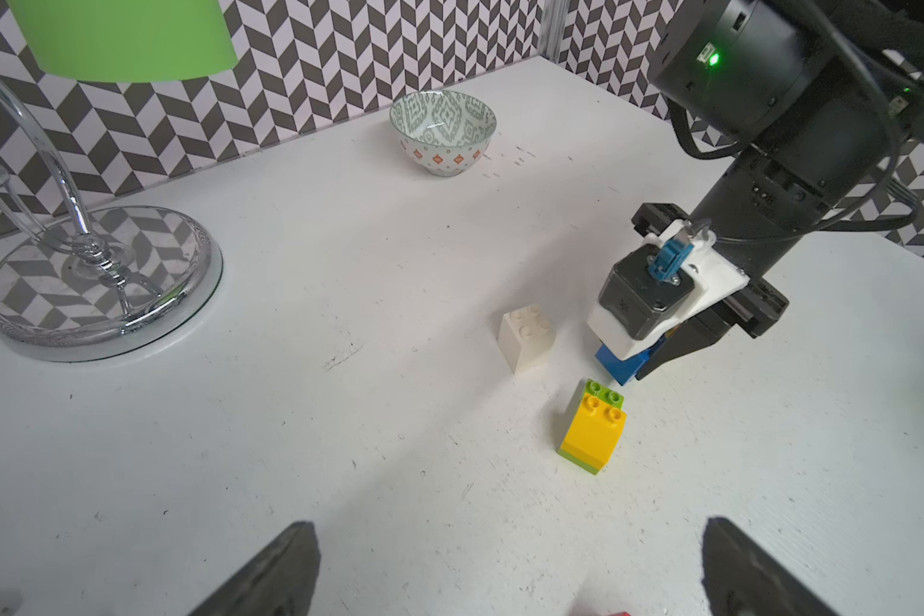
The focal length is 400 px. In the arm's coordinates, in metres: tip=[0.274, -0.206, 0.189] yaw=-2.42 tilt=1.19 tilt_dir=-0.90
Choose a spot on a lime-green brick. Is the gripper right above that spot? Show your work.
Lime-green brick: pixel (605, 392)
Going straight down, the gripper lands at: (455, 607)
Gap right in the picture ≈ 0.098 m
Gap up in the picture ≈ 0.112 m
Picture right, in the arm's axes = (cos(yaw), sin(yaw)) = (cos(-2.42), sin(-2.42)) = (-0.751, -0.661)
Picture up, in the arm's axes = (-sin(yaw), cos(yaw)) = (0.661, -0.751)
Move = gap right * picture right + gap up * picture up = 0.098 * (-0.751, -0.661) + 0.112 * (0.661, -0.751) = (0.000, -0.149) m
Goal = tip + move = (0.274, -0.206) + (0.000, -0.149) = (0.274, -0.355) m
Distance to move = sqrt(0.000^2 + (-0.149)^2) = 0.149 m
Lined up (within 0.02 m)? 0.149 >= 0.02, so no
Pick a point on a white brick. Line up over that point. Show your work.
White brick: pixel (527, 337)
Going straight down, the gripper lands at: (455, 607)
Gap right in the picture ≈ 0.046 m
Gap up in the picture ≈ 0.150 m
Picture right, in the arm's axes = (cos(yaw), sin(yaw)) = (cos(-2.42), sin(-2.42)) = (-0.751, -0.661)
Picture up, in the arm's axes = (-sin(yaw), cos(yaw)) = (0.661, -0.751)
Move = gap right * picture right + gap up * picture up = 0.046 * (-0.751, -0.661) + 0.150 * (0.661, -0.751) = (0.065, -0.143) m
Goal = tip + move = (0.274, -0.206) + (0.065, -0.143) = (0.339, -0.349) m
Distance to move = sqrt(0.065^2 + (-0.143)^2) = 0.157 m
Lined up before the move (within 0.02 m)? 0.157 >= 0.02, so no
